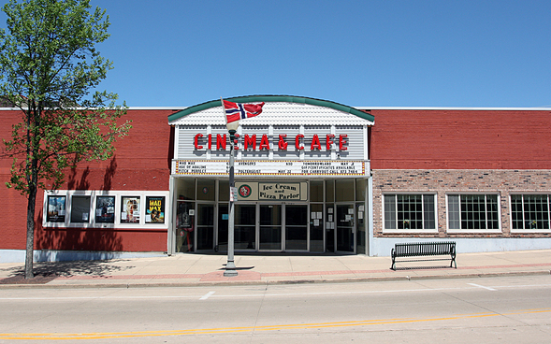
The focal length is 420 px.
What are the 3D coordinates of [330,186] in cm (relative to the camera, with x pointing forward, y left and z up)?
(1974, -257, -68)

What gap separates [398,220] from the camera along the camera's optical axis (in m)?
17.7

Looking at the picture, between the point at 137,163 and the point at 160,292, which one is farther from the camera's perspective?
the point at 137,163

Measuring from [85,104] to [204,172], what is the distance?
5.15 meters

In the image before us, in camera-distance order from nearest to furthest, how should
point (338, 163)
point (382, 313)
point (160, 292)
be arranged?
point (382, 313), point (160, 292), point (338, 163)

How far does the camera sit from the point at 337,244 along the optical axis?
19487 millimetres

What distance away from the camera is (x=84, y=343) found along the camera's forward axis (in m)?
6.53

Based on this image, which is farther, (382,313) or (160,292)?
(160,292)

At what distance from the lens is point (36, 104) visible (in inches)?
563

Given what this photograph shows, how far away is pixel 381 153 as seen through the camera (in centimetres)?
1796

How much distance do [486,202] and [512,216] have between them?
1203 mm

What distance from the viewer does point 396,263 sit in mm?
15666

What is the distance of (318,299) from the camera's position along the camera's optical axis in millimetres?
9956

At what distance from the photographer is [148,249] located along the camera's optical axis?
57.8ft

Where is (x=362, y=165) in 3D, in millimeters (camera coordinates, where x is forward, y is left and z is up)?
(17119, -3505, 244)

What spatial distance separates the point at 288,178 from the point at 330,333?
488 inches

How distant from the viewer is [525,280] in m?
12.0

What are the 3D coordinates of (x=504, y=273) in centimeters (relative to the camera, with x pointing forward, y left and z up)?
(1294, -698, -309)

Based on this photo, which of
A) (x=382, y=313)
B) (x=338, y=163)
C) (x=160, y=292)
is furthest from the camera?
(x=338, y=163)

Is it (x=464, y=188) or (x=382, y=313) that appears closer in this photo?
(x=382, y=313)

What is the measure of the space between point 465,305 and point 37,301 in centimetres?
997

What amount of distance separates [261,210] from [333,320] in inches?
471

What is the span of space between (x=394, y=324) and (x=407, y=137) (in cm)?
1199
